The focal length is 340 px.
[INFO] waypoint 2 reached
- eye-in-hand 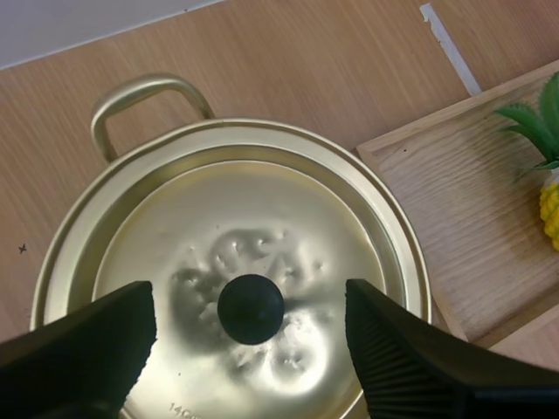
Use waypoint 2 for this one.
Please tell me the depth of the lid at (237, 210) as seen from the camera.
approx. 15.5 centimetres

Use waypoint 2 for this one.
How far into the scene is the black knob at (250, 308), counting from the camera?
approx. 12.3 centimetres

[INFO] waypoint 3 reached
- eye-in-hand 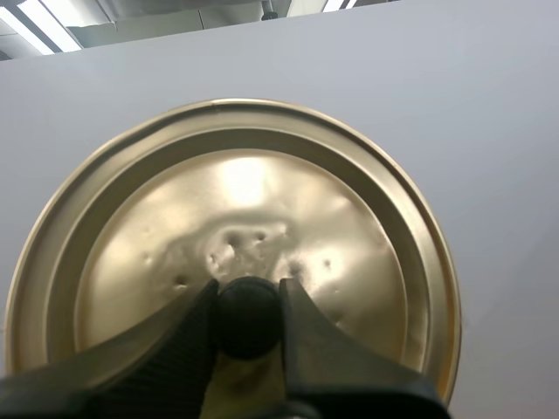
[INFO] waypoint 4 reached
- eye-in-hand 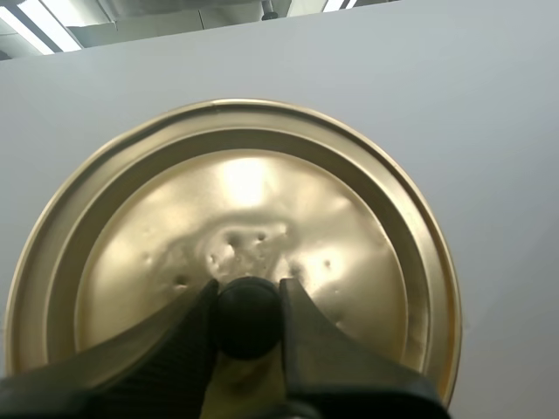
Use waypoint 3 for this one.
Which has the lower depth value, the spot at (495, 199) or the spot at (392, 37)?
the spot at (392, 37)

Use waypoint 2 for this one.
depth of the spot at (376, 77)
approx. 26.4 centimetres

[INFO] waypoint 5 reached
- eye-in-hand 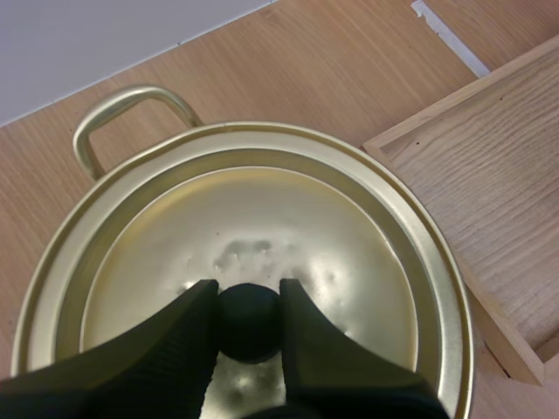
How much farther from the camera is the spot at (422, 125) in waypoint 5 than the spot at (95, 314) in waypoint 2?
13.7 centimetres

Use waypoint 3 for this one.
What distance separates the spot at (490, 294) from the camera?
approx. 47.2 centimetres

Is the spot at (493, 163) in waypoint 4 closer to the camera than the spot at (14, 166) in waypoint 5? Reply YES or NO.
NO

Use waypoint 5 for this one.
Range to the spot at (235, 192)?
approx. 14.7 centimetres

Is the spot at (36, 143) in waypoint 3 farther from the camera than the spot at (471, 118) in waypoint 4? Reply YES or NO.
NO

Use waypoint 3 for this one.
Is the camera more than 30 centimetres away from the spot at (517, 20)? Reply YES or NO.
YES

